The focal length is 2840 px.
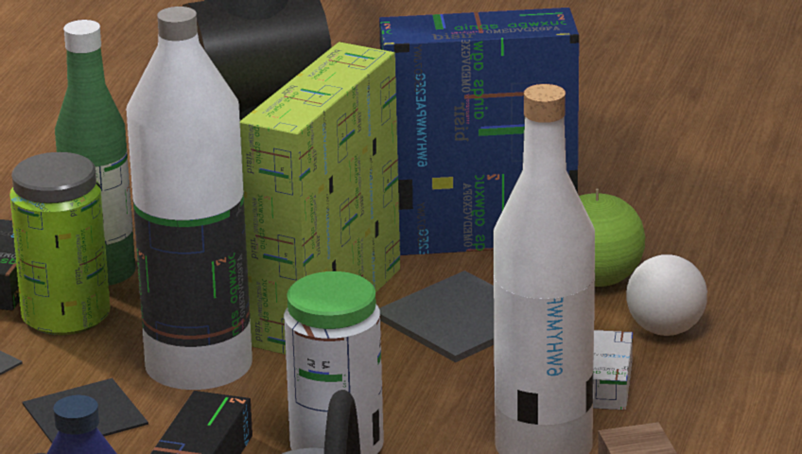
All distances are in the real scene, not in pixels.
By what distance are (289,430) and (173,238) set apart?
179 millimetres

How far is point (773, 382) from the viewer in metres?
2.284

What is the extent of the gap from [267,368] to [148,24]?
725mm

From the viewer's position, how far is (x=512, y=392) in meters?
2.157

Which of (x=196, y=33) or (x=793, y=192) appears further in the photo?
(x=793, y=192)

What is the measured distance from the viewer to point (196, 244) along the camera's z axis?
2232 mm

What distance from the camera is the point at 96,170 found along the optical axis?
2399 mm

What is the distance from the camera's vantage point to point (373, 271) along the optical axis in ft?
7.924

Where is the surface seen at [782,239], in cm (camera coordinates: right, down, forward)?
(33.6, 1.1, 250.0)

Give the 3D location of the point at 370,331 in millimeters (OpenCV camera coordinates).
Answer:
(-23, 79, 2137)

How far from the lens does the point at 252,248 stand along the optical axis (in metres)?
2.306

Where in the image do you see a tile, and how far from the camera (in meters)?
(446, 316), 2.378 meters

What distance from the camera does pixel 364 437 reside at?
7.127ft

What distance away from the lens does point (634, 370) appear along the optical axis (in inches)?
90.79

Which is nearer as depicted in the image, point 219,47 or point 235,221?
point 235,221

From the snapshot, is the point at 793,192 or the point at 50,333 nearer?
the point at 50,333

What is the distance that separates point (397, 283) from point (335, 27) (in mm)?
553

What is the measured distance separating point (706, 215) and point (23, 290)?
2.027 feet
